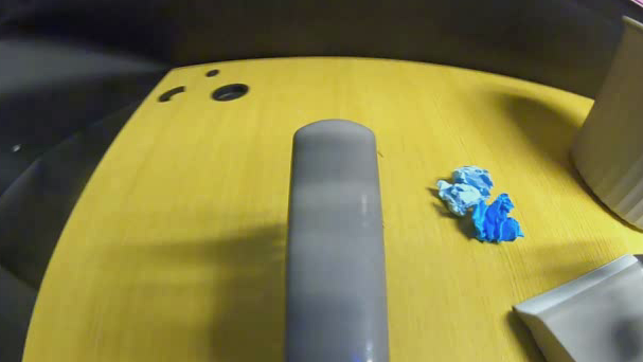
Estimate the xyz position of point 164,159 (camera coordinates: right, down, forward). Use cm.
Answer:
(-17.7, -3.6, 35.9)

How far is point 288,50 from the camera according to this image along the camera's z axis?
1.676ft

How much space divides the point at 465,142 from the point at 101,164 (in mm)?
441

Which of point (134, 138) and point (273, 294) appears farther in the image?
point (134, 138)

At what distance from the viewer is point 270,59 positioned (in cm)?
54.9

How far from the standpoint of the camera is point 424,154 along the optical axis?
35.4 cm

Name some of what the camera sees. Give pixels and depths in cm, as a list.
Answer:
- grey plastic dustpan (621, 333): 17.7 cm
- small grey plastic broom (335, 296): 9.9 cm
- yellow wood-grain desktop (171, 296): 23.2 cm

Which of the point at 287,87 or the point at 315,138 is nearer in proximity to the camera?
the point at 315,138

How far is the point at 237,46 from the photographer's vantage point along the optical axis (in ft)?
1.62

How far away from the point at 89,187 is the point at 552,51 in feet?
2.36

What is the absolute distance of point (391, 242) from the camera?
26.7cm

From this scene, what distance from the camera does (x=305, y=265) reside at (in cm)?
10.6

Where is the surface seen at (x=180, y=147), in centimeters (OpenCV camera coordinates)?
(-16.3, -5.1, 37.3)

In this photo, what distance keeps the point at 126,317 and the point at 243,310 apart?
101 millimetres

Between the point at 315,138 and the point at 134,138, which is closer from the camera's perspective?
the point at 315,138

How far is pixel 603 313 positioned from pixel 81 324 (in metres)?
0.45

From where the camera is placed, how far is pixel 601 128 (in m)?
0.29

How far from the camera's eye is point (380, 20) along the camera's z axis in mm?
446
